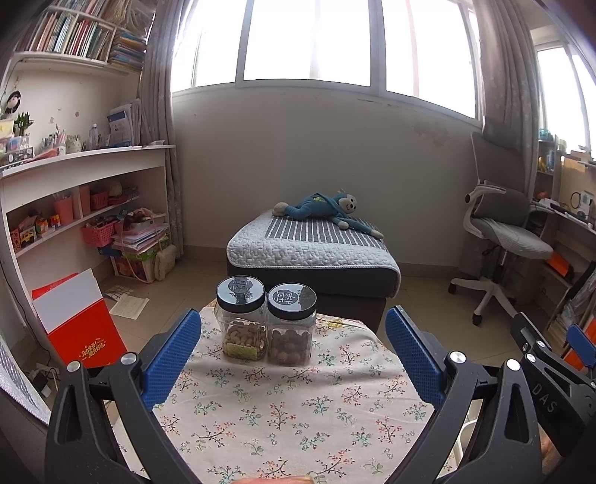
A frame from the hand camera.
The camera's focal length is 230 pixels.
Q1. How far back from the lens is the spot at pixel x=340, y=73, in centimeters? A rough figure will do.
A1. 98 cm.

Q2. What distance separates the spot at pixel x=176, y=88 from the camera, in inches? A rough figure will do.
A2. 42 in.

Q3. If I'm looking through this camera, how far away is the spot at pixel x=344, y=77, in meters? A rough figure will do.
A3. 0.99 m.

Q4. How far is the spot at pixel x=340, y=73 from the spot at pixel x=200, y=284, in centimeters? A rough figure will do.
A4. 139 cm.

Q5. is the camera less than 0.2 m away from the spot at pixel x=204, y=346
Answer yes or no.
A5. No.

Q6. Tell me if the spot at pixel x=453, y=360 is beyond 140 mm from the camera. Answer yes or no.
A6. No.

